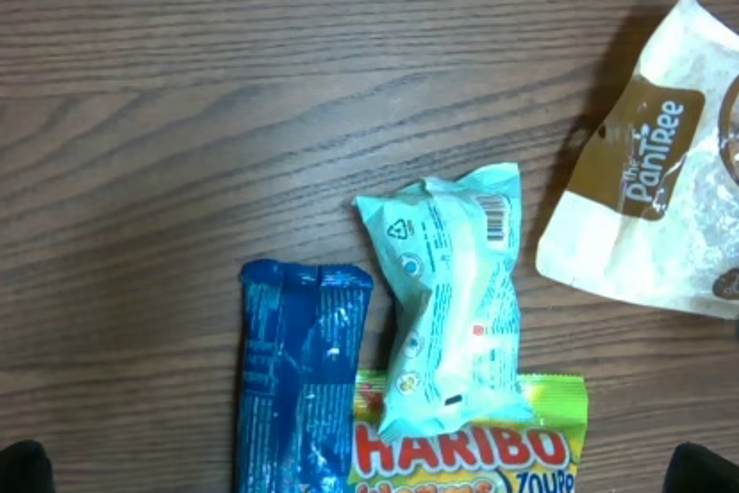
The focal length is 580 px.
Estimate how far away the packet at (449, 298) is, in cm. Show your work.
True size ≈ 12.0 cm
Endpoints: (436, 179), (463, 424)
Size in pixels = √((463 − 436)² + (424 − 179)²) = 246 px
Distance = focal length × true size ÷ size in pixels = 580 × 12.0 ÷ 246 = 28.3 cm
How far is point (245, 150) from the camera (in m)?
0.282
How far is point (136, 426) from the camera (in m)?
0.285
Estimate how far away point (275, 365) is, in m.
0.266
